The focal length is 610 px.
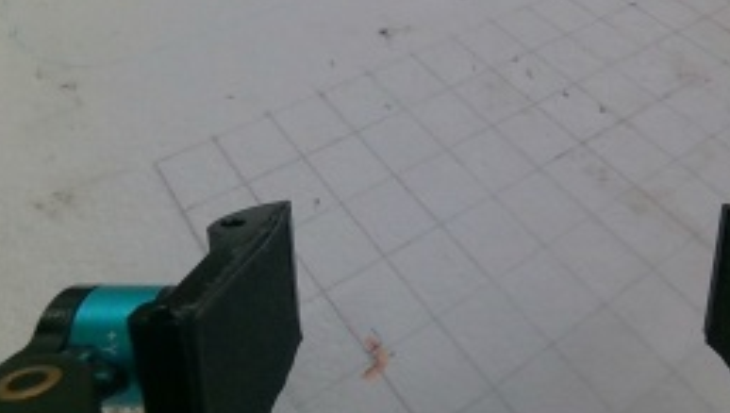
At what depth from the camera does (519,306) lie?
6.29 inches

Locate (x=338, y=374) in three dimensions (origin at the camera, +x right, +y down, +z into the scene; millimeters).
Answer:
(-6, 41, 150)

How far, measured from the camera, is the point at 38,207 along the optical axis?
7.49 inches

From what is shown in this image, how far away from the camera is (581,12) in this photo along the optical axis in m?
0.251

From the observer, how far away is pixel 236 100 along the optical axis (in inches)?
8.62

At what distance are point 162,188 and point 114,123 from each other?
3.7cm

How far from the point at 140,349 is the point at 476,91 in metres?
0.171

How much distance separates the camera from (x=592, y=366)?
5.80 inches

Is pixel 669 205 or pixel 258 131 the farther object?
pixel 258 131

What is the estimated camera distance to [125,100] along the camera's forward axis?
0.222 m

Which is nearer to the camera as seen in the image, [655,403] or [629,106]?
[655,403]

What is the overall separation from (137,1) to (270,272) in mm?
210

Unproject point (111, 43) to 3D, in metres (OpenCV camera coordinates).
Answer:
(-0.094, -0.061, 0.244)

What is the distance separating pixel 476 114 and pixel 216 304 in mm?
154

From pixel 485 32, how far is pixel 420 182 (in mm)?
87

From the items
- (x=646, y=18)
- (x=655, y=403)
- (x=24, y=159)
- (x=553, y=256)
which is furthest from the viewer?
(x=646, y=18)

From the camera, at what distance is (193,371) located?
7.0 cm

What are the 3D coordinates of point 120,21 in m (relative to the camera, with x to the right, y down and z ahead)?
(-0.095, -0.073, 0.254)

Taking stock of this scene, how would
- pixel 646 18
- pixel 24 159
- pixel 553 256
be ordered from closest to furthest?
pixel 553 256
pixel 24 159
pixel 646 18

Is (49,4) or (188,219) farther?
(49,4)

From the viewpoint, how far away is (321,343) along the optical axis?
15.6 centimetres

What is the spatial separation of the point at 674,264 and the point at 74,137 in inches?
7.51

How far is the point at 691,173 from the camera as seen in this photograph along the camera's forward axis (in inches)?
7.45
